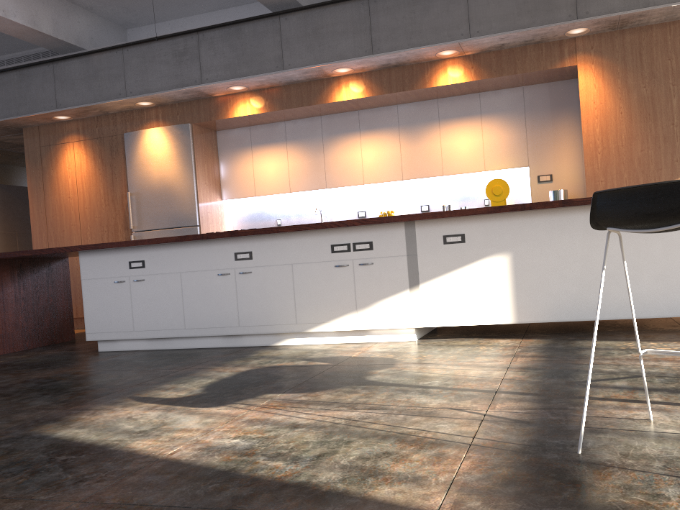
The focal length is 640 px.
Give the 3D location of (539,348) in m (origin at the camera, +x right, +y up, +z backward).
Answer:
(1.28, -0.60, -4.02)

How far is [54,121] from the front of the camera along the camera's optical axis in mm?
8470

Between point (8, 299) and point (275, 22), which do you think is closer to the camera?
point (8, 299)

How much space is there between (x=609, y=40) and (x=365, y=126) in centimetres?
284

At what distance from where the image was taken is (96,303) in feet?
19.0

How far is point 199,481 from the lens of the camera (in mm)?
2054

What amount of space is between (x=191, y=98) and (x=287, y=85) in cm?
123

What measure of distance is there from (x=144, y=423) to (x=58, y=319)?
458cm

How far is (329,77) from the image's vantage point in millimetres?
7220

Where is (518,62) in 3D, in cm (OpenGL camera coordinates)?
(184, 199, -652)

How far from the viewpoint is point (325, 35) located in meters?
6.72

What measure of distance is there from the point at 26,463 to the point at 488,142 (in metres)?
5.90

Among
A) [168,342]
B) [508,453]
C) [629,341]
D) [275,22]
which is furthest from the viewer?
[275,22]

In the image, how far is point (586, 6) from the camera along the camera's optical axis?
583cm

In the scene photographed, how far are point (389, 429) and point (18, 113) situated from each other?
7.45 m

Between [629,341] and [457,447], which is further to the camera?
[629,341]

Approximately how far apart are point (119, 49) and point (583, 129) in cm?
529

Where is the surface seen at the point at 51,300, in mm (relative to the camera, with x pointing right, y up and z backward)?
(-3037, -480, -6909)

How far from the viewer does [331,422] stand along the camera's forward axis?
2.64 meters

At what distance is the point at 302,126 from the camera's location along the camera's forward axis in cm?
796

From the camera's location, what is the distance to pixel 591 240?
435 centimetres

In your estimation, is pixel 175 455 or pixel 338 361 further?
pixel 338 361

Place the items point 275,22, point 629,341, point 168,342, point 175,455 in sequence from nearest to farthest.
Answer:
point 175,455 → point 629,341 → point 168,342 → point 275,22
